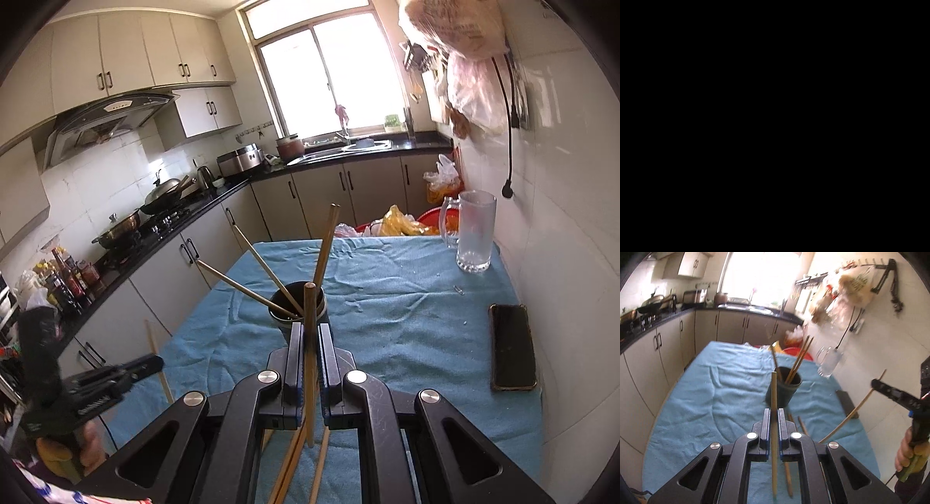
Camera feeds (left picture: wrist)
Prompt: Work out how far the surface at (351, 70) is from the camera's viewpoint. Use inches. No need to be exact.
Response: That's 56 inches.

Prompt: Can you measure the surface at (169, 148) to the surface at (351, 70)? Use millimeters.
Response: Around 1597 millimeters.

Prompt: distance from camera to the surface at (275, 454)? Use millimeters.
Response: It's 238 millimeters away.

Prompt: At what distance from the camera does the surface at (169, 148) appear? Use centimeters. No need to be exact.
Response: It's 147 centimeters away.

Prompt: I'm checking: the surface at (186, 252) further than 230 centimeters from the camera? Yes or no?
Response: No

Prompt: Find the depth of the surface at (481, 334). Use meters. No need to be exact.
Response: Estimated at 0.29 meters.

